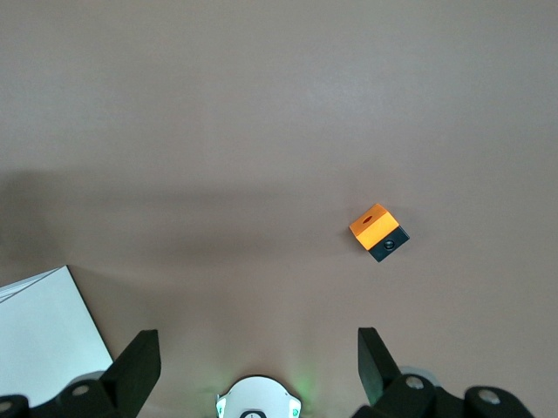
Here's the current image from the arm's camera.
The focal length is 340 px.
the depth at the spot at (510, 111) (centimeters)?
approximately 59.9 centimeters
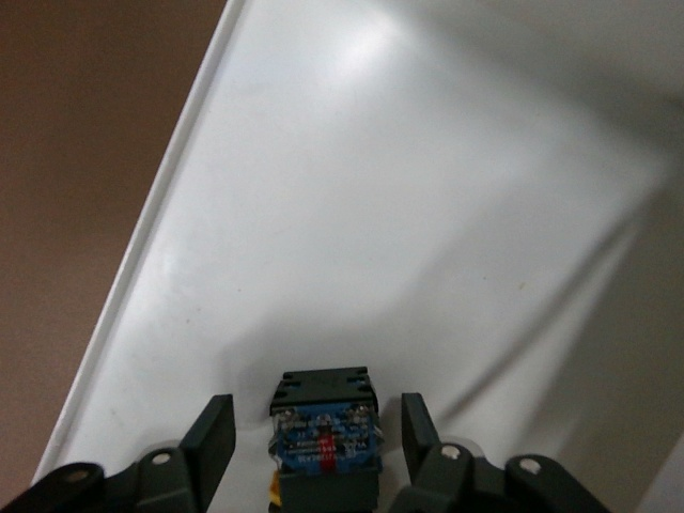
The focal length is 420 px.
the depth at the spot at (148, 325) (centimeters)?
approximately 16.4 centimeters
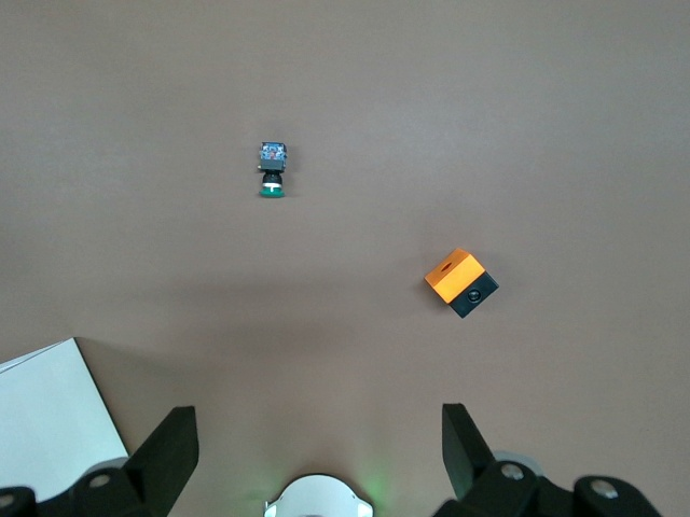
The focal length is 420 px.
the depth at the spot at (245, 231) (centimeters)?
approximately 65.9 centimeters
